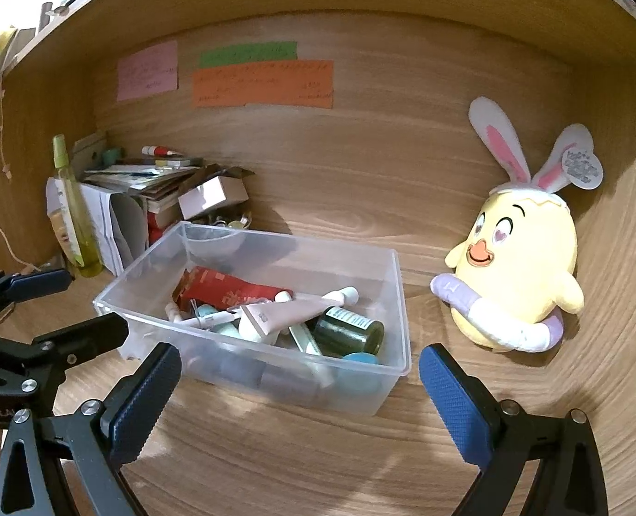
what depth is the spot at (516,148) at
Depth: 25 cm.
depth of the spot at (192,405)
It's 20 cm away.
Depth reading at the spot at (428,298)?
It's 36 cm away.
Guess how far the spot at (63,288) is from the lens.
Looks like 16 cm.
